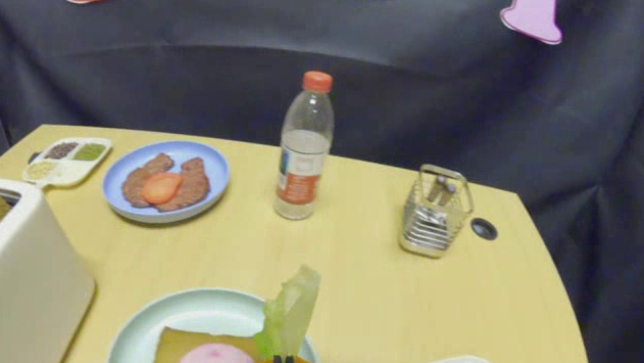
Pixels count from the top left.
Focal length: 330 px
Input: is the bottle at (304,151) thinner than 4 centimeters across
(yes/no)
Output: no
